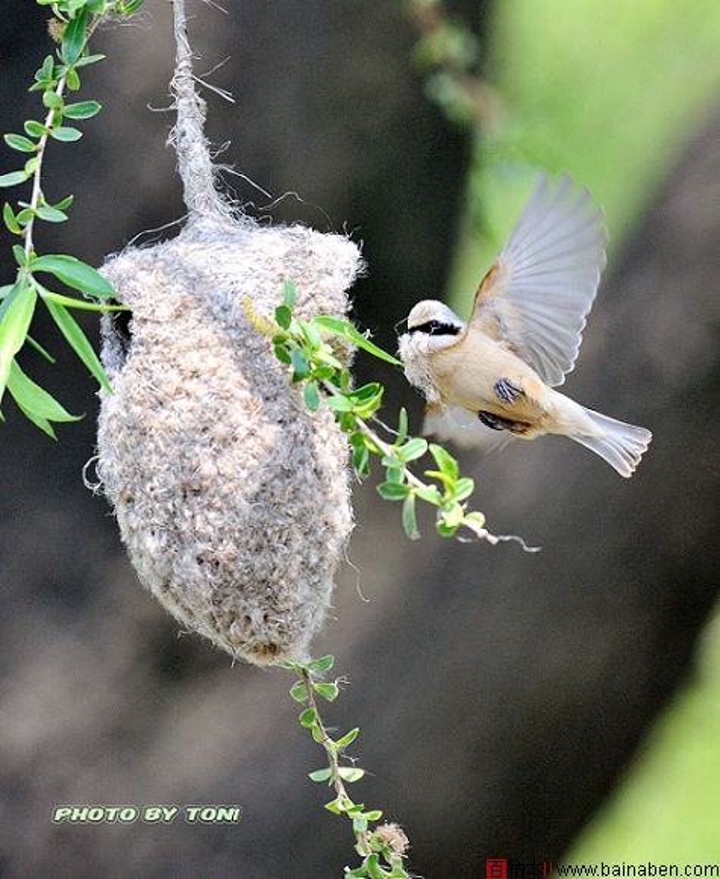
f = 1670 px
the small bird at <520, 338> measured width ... 0.113 m.
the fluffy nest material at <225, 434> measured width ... 0.093 m.
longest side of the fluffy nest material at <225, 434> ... 0.175 m.
